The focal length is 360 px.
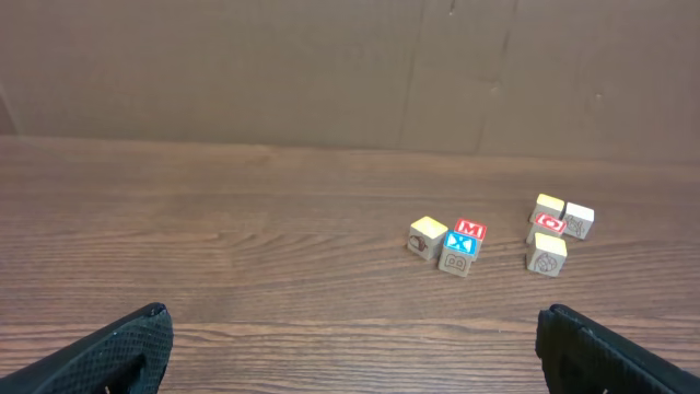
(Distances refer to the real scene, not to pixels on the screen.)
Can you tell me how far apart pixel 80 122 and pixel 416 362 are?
65.6cm

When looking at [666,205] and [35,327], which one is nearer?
[35,327]

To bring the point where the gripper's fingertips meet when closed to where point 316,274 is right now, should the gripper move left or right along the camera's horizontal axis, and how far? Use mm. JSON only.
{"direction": "left", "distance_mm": 33}

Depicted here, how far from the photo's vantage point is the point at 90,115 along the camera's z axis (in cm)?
59.2

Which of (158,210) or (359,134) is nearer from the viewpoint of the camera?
(158,210)

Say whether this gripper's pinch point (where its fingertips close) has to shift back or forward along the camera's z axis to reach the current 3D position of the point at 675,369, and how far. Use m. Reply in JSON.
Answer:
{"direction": "back", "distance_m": 0.033}

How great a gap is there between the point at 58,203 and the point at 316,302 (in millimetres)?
339

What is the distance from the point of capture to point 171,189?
460mm

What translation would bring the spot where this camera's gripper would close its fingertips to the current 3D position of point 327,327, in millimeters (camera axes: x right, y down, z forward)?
(-19, 74, 198)

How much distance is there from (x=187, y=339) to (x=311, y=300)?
10.3 cm

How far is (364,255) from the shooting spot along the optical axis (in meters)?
0.377

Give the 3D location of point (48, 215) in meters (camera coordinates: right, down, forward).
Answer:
(-0.338, 0.019, 0.393)

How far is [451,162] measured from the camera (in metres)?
0.606

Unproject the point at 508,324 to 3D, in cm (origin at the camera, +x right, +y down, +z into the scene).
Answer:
(13.8, 11.2, 31.1)

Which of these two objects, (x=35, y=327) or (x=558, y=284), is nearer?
(x=35, y=327)

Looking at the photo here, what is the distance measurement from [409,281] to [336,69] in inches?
14.62

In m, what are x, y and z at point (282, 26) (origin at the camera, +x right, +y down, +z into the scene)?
(-0.104, -0.259, 0.535)

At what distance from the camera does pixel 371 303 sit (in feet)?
1.049

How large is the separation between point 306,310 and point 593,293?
28.6 centimetres

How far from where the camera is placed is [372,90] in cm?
58.8

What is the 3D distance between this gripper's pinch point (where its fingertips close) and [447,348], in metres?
0.223

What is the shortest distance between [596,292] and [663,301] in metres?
0.065

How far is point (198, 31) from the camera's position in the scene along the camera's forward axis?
1.749 feet

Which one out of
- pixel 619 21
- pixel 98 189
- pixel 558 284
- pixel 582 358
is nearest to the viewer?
pixel 582 358

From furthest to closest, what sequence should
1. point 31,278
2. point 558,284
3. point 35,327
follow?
1. point 558,284
2. point 31,278
3. point 35,327

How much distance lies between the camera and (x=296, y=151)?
1.955 feet

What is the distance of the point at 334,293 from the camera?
32.7 cm
